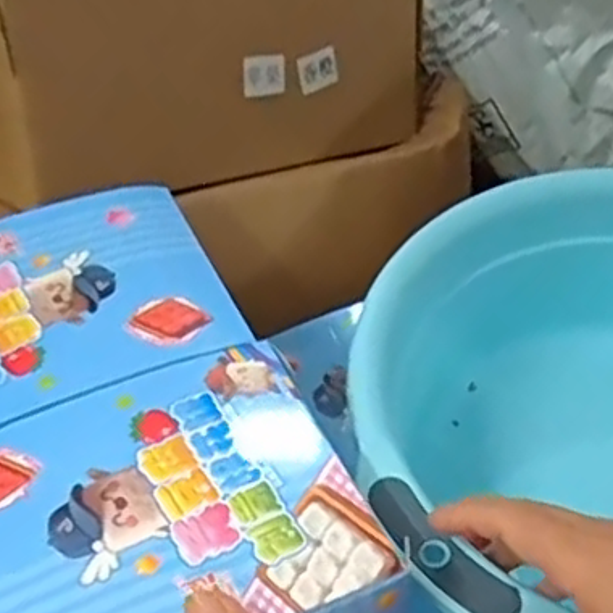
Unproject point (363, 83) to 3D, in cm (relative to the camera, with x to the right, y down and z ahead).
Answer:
(5.1, -19.2, 83.3)

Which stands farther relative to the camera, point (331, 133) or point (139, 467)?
point (331, 133)

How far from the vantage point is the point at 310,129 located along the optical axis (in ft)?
2.656

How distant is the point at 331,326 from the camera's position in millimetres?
607

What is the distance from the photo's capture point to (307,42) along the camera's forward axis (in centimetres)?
78.2

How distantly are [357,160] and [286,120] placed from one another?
0.078 metres

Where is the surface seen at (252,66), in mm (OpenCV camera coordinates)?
(-40, -185, 759)

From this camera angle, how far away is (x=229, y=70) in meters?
0.747

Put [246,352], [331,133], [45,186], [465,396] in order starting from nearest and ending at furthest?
[246,352] → [465,396] → [45,186] → [331,133]

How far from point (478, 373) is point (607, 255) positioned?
0.106 meters

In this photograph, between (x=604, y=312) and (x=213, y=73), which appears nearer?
(x=604, y=312)

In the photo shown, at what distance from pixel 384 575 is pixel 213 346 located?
0.148 m

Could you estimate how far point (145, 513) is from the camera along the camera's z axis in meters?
0.369

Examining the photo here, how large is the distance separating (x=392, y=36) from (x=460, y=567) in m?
0.569

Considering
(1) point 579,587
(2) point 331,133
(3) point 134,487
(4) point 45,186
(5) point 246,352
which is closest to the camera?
(1) point 579,587

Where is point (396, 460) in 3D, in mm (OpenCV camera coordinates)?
(40, 70, 417)

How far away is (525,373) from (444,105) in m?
0.406

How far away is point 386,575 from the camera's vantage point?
0.344 meters

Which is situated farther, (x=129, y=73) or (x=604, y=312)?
(x=129, y=73)

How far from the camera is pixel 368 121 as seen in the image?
0.851m

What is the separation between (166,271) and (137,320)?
0.039m

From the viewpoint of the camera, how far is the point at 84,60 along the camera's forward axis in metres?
0.677

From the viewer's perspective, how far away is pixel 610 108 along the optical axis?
99.9 cm
